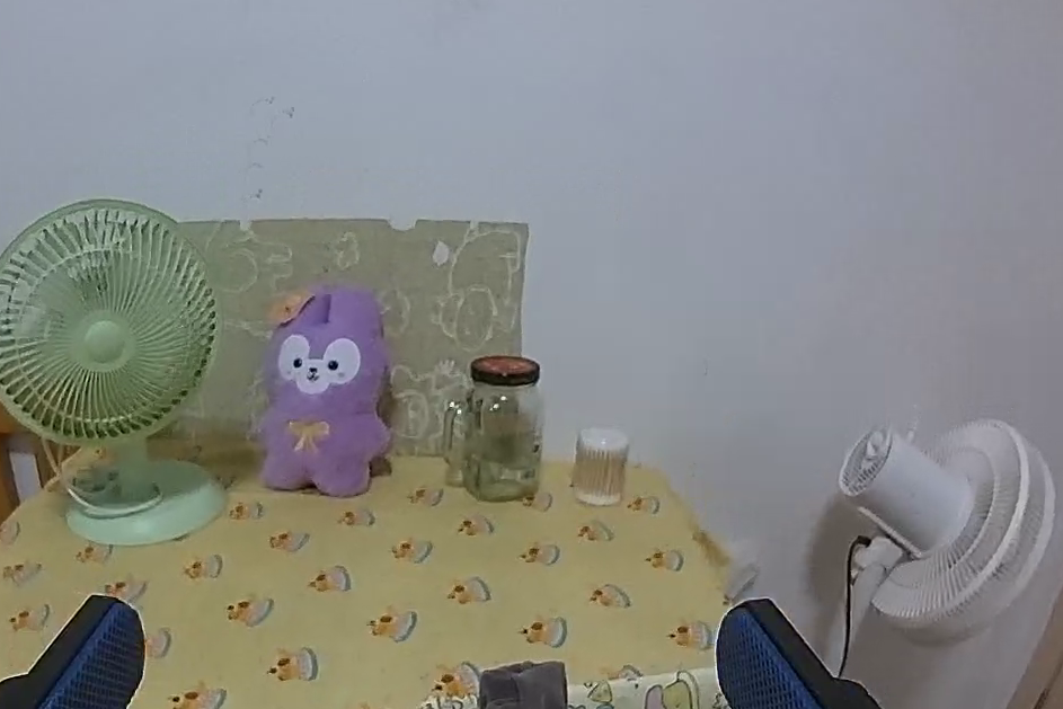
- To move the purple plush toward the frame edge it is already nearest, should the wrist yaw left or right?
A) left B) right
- B) right
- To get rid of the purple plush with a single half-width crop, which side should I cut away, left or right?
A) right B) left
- B) left
